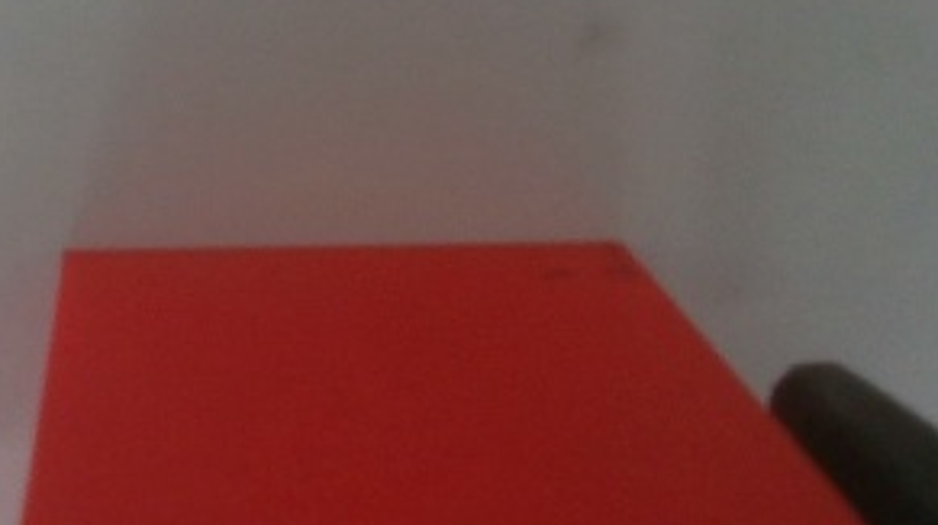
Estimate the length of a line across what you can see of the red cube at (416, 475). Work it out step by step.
Actual size ≈ 5.3 cm
Opposite edges: (30, 475), (820, 475)
Apparent size = 820 − 30 = 790 px
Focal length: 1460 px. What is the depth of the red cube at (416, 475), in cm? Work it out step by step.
Distance from the camera = focal length × actual size ÷ apparent size = 1460 × 5.3 ÷ 790 = 9.8 cm
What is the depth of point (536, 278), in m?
0.13
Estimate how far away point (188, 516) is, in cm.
8.9
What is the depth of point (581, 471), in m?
0.10
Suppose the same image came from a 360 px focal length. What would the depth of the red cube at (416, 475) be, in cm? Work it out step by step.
Distance from the camera = focal length × actual size ÷ apparent size = 360 × 5.3 ÷ 790 = 2.4 cm
